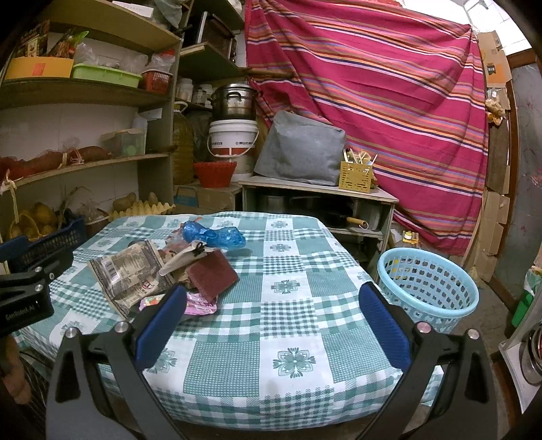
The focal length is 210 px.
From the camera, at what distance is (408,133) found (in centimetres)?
102.3

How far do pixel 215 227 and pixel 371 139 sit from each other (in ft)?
3.430

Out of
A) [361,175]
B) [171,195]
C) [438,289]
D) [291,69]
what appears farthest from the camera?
[291,69]

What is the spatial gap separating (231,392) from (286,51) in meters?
1.575

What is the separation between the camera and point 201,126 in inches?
47.57

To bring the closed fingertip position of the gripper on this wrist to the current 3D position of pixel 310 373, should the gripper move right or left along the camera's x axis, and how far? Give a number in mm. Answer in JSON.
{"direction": "right", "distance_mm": 41}

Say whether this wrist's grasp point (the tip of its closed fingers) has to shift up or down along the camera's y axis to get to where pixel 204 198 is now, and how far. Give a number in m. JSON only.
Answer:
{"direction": "up", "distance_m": 0.150}

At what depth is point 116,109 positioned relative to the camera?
27.57 inches

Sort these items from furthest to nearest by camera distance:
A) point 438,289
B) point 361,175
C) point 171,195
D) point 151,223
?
point 171,195 > point 361,175 > point 151,223 > point 438,289

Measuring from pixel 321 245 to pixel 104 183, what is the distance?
1.001 metres

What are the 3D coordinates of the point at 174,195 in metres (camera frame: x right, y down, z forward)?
(-0.498, -0.138, 0.988)

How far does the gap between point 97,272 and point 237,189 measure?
799 mm

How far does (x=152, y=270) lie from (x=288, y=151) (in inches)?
35.01

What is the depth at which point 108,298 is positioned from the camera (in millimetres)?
213

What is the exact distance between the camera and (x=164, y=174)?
0.933m

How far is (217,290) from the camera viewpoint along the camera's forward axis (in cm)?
29.6

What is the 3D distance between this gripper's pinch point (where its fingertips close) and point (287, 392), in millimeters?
140

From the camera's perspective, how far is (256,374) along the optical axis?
0.590 feet

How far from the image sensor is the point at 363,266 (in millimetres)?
1131

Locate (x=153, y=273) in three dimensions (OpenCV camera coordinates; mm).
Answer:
(-190, 83, 290)

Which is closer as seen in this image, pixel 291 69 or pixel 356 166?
pixel 356 166

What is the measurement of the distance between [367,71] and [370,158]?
58.5 centimetres

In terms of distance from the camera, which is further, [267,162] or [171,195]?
[267,162]

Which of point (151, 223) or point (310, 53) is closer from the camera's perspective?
point (151, 223)

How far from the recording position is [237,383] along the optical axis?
16.7cm

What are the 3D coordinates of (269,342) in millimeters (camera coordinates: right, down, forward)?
(-3, 146, 223)

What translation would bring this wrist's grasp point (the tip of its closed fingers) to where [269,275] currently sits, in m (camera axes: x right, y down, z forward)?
(-0.006, 0.060, 0.241)
